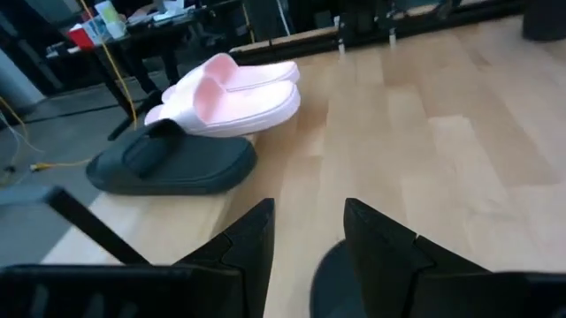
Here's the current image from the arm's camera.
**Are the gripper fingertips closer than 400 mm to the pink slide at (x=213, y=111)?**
Yes.

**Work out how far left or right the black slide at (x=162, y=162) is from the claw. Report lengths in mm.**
165 left

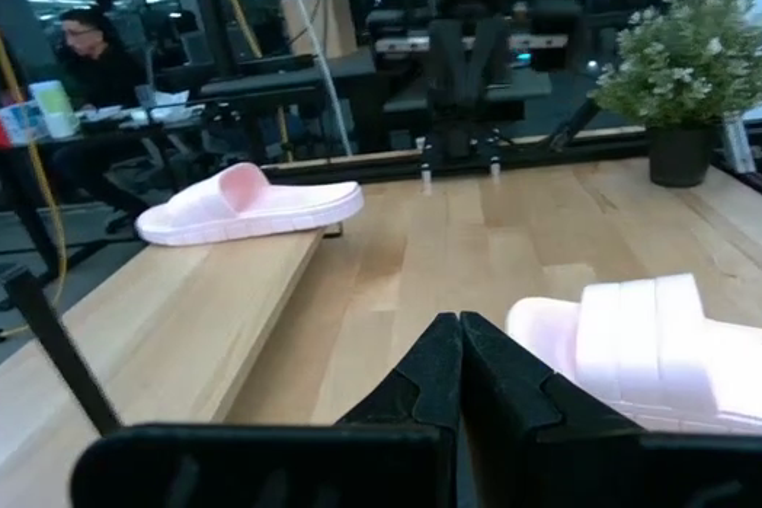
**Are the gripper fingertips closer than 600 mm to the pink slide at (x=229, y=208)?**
Yes.

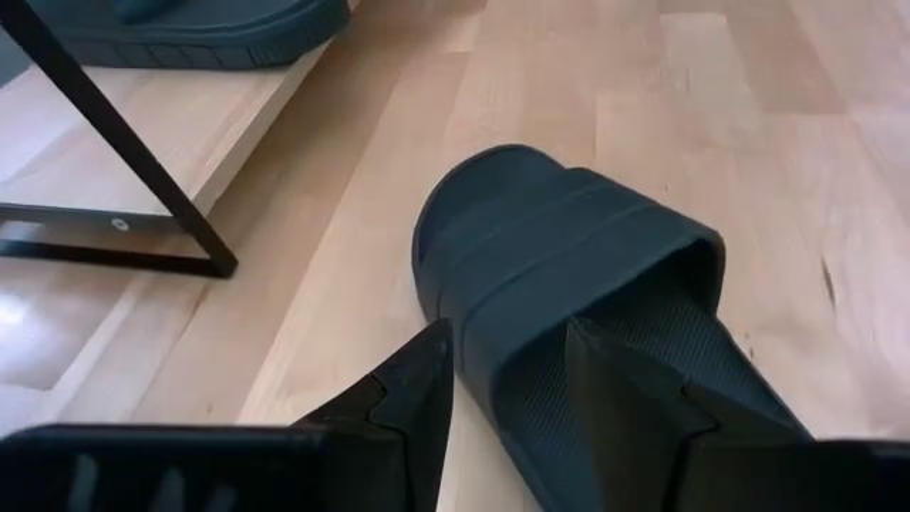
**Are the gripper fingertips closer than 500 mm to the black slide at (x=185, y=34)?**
Yes.

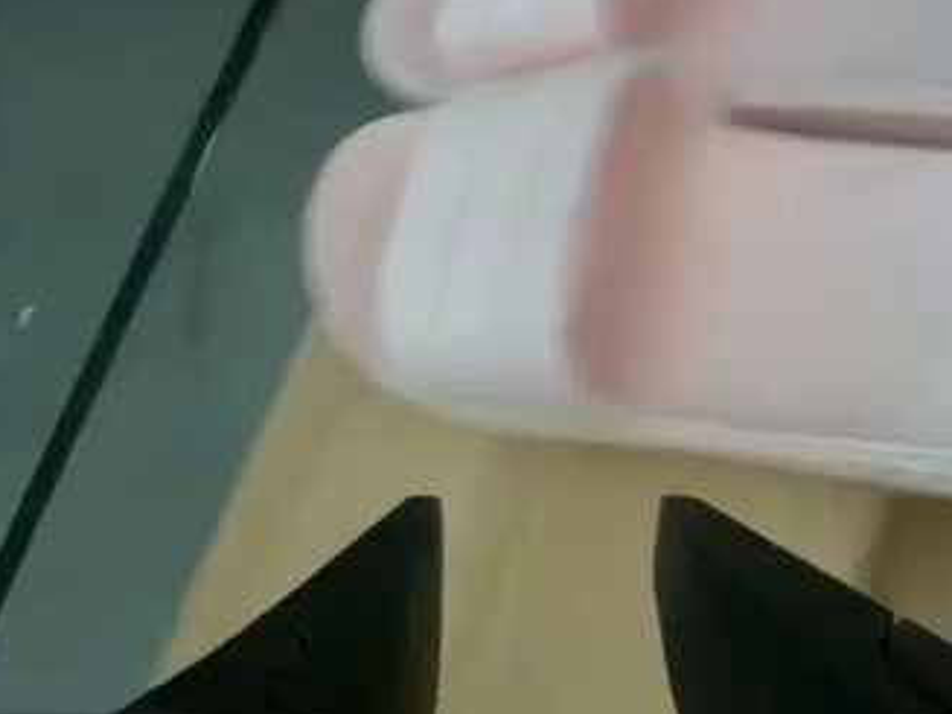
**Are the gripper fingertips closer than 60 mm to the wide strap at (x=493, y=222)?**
No.

